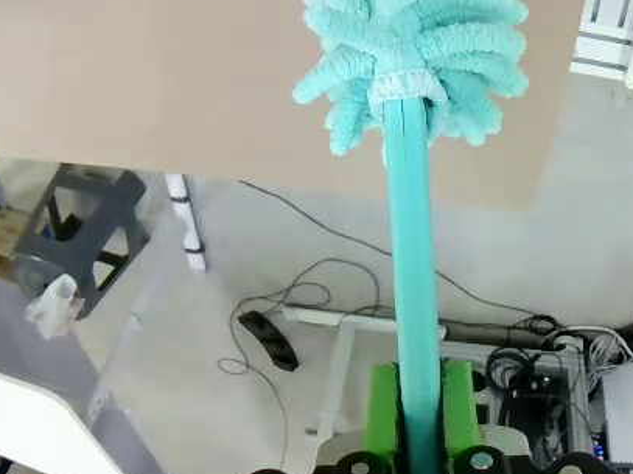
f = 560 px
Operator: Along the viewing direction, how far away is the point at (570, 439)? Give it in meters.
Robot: 1.57 m
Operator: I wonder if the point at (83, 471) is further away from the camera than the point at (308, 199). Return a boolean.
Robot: False
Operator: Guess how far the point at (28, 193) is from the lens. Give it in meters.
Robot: 2.02 m
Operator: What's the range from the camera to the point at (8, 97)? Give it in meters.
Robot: 0.53 m
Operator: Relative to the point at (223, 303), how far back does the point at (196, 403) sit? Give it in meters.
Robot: 0.64 m
